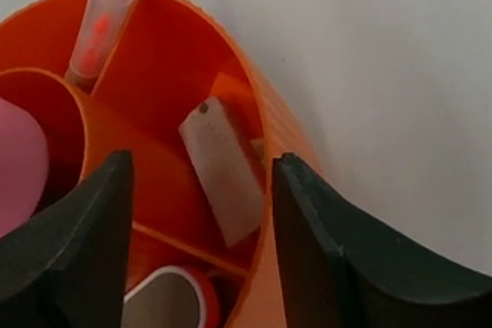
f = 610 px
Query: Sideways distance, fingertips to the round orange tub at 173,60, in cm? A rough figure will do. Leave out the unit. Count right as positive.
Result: -1
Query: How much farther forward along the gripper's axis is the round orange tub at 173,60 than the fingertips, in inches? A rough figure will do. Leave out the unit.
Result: 3
